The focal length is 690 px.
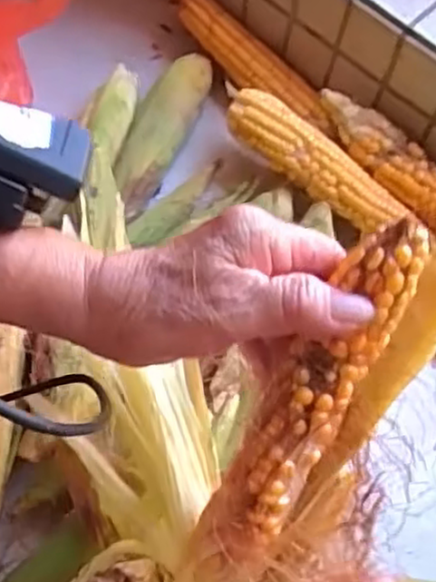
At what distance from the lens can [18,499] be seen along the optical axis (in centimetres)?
46.9

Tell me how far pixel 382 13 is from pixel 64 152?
0.374 meters

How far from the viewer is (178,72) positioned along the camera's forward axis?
2.097 ft

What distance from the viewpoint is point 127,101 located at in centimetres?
63.7

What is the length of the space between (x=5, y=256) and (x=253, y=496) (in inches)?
6.02

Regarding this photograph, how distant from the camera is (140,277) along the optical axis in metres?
0.275

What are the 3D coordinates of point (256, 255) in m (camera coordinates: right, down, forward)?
(0.014, -0.012, 0.280)

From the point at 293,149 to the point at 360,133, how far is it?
55 mm

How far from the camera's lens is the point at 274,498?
1.021ft

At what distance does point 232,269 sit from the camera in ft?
0.897

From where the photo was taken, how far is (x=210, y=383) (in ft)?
1.667

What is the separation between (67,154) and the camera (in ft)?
0.904

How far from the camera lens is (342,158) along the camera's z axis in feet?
1.926

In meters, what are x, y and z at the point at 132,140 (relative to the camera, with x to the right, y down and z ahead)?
(-0.075, -0.123, 0.607)

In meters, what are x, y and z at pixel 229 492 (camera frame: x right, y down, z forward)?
(0.005, 0.096, 0.319)
